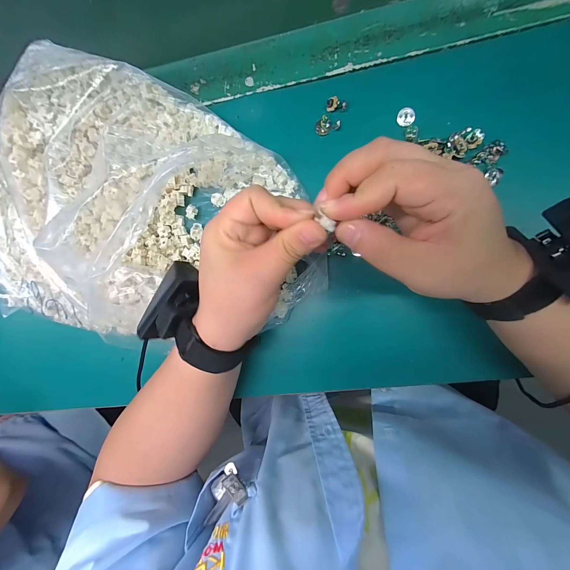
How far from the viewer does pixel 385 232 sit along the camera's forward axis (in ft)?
0.49

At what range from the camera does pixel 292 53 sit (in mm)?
257

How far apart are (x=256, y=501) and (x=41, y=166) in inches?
14.01

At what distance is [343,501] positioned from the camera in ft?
0.64

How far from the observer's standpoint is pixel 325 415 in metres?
0.28

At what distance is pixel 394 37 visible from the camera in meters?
0.24

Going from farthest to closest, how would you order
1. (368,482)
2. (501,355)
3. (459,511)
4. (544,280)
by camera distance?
(501,355)
(368,482)
(459,511)
(544,280)

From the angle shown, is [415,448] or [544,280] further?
[415,448]

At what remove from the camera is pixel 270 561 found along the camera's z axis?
17.0cm

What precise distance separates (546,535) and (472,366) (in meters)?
0.13

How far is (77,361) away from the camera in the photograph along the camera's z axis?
421 millimetres

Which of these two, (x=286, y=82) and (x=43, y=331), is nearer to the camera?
(x=286, y=82)

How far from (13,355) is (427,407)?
0.52 meters

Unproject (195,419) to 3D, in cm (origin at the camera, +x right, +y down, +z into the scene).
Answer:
(-7.5, 11.3, 22.5)

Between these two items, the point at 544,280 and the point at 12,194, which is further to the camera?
the point at 12,194

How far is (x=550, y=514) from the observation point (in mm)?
162

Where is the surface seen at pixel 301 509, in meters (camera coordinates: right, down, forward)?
(0.012, 0.163, 0.195)

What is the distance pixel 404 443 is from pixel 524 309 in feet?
0.45

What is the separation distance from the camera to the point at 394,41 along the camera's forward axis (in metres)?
0.24

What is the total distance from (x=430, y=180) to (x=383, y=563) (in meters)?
0.24

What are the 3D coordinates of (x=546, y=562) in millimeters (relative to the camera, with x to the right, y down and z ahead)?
(141, 149, 144)

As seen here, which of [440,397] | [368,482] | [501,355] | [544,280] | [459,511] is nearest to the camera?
[544,280]

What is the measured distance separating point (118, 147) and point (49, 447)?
540 mm
